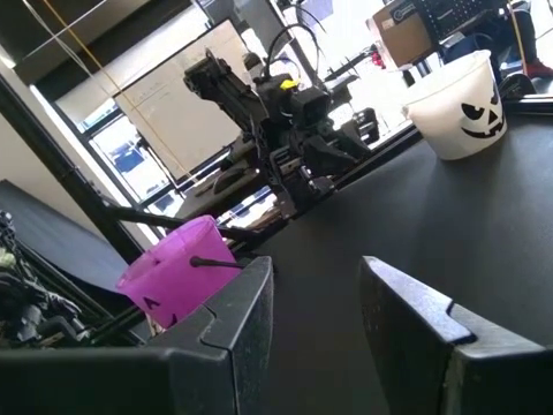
### Between the surface at (538,23) and the surface at (514,318), which is nearer the lens? Return JSON.
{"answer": "surface at (514,318)"}

### Between the surface at (478,68) and the surface at (252,385), which is nearer the lens? Return JSON.
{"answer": "surface at (252,385)"}

### Between the surface at (447,55) and the surface at (199,326), which is nearer the lens? Return JSON.
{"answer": "surface at (199,326)"}

### depth of the surface at (517,35)
Use mm. Return JSON.
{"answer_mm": 2351}

### I'm wondering how far the surface at (514,318) is from the surface at (517,35). Use mm. Return JSON.
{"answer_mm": 2754}

### how far apart the surface at (252,385) and the surface at (199,326)
Use mm. Return JSON.
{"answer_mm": 20}

